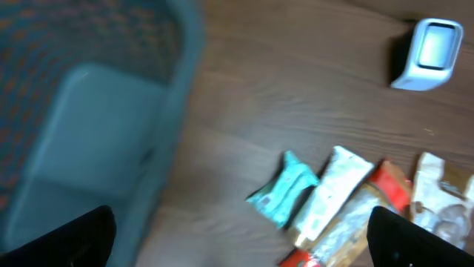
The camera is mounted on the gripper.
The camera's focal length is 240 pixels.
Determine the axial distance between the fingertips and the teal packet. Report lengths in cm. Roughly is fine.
27
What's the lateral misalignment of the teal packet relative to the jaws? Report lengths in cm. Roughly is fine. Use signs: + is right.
+6
